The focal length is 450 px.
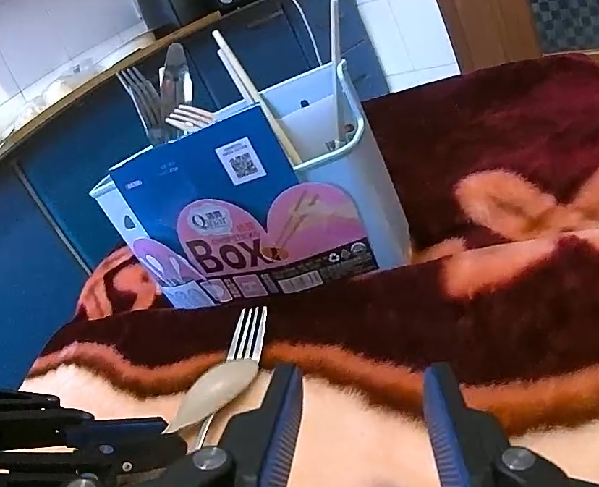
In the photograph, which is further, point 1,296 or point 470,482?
point 1,296

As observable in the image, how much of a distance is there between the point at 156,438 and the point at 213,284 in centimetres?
11.4

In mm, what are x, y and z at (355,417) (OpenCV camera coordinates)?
(23, 74, 178)

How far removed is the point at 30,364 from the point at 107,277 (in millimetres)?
417

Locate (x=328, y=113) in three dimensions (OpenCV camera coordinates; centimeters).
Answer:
(1.6, -8.0, 26.6)

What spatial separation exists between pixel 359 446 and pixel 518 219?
0.17 meters

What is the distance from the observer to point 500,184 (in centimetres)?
26.6

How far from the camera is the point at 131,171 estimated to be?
0.25 m

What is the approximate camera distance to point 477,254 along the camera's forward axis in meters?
0.22

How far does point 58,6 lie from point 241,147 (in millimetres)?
1349

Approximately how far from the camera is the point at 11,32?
100.6 cm

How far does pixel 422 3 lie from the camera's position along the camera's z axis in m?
1.30

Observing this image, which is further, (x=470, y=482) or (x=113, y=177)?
(x=113, y=177)

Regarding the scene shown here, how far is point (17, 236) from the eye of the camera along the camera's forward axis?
67.4cm

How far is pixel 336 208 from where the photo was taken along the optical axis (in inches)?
9.31

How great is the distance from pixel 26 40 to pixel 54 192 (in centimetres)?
71.8

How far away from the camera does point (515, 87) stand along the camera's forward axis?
37.8 centimetres

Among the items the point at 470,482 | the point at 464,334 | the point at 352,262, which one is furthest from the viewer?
the point at 352,262

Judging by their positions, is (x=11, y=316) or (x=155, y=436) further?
(x=11, y=316)

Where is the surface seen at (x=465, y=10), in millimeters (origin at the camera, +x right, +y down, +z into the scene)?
(503, -755, 1206)

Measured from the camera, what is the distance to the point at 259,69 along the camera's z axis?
3.585 ft

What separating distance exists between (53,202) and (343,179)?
0.69m

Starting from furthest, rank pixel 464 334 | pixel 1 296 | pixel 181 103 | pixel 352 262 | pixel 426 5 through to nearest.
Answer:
pixel 426 5 > pixel 1 296 > pixel 181 103 > pixel 352 262 > pixel 464 334
